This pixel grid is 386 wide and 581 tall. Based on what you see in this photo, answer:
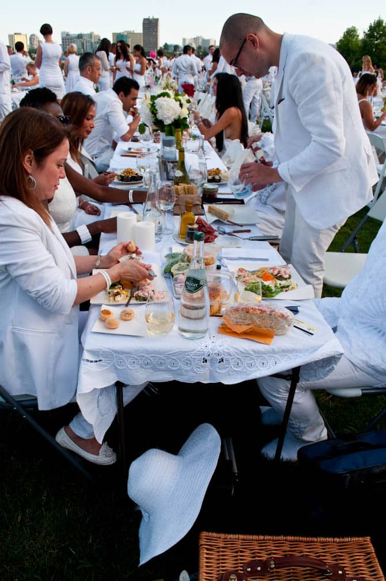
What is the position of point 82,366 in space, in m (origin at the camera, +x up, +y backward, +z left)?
(-0.25, -1.46, 0.37)

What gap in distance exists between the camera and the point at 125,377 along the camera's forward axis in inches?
59.1

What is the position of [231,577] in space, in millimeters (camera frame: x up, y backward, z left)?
(-855, -1309, -114)

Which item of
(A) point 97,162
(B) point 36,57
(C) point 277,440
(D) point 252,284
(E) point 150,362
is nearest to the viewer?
(E) point 150,362

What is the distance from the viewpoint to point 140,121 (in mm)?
6098

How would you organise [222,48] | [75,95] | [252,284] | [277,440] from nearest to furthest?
[252,284]
[277,440]
[222,48]
[75,95]

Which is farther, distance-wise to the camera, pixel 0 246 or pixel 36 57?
pixel 36 57

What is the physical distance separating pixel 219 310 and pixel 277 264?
539 millimetres

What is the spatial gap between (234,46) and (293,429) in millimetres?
2067

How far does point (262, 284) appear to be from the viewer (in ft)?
5.99

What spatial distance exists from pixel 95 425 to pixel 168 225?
1.28m

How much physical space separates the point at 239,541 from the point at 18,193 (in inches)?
56.9

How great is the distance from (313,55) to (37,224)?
167 centimetres

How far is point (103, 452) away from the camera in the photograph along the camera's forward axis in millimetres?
1982

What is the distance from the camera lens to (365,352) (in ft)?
6.17

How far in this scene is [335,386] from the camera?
1.89m

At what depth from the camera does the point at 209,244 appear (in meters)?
2.21

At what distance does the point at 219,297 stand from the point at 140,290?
0.33 meters

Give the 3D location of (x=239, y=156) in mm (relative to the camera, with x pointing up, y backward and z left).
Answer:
(1111, -3633, -384)

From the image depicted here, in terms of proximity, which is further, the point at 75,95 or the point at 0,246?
the point at 75,95

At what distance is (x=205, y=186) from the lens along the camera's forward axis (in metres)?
3.07

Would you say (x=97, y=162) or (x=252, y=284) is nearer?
(x=252, y=284)

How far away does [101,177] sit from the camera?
11.2 feet
